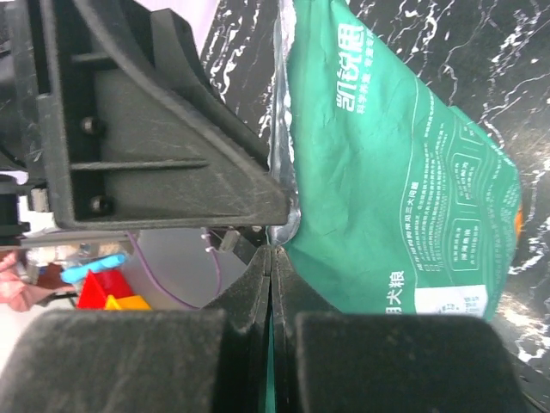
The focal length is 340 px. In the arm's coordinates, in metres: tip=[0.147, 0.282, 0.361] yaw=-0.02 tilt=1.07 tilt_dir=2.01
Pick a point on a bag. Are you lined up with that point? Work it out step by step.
Bag: pixel (411, 197)
Going straight down, the gripper lands at: (447, 235)
Offset right in the picture: about 0.045 m, after correcting for the viewing angle (in raw pixels, the point is left of the landing spot)
Offset up in the picture: about 0.026 m
Picture right, in the arm's axes = (cos(yaw), sin(yaw)) = (cos(-0.02), sin(-0.02)) = (1.000, -0.020)
Picture up, in the arm's axes = (-sin(yaw), cos(yaw)) = (0.020, 1.000)
Move = offset right * picture right + offset up * picture up = 0.045 * (1.000, -0.020) + 0.026 * (0.020, 1.000) = (0.046, 0.025) m
Target = tip + move = (0.147, 0.282) + (0.046, 0.025) = (0.193, 0.307) m
Distance to move = sqrt(0.046^2 + 0.025^2) = 0.052 m
Lined up (within 0.02 m)? 0.052 >= 0.02, so no
